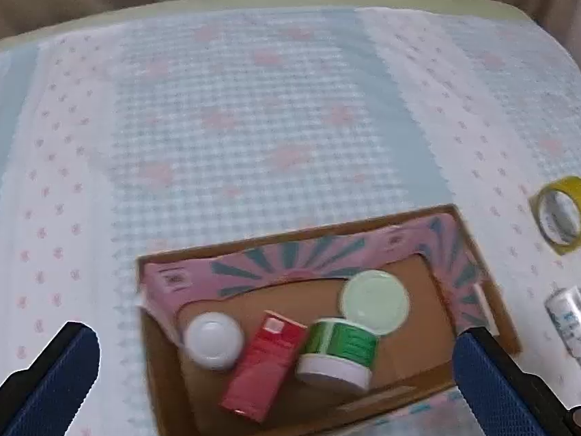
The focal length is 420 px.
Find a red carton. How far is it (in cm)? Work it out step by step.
Position in the image: (265, 372)
Edge pixels: (241, 356), (287, 378)
Size in the image = √((287 - 241)² + (378 - 356)²) = 51 px
Actual size ≈ 4.7 cm
Distance = focal length × actual size / size in the image = 420 × 4.7 / 51 = 38.7 cm
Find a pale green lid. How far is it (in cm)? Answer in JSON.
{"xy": [375, 303], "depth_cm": 40.0}
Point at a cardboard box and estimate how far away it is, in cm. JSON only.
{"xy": [182, 423], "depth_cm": 32.1}
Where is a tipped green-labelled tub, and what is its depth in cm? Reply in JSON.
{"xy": [337, 351], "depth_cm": 35.2}
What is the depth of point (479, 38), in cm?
76.4
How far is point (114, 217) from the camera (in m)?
0.491
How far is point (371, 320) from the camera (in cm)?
39.2
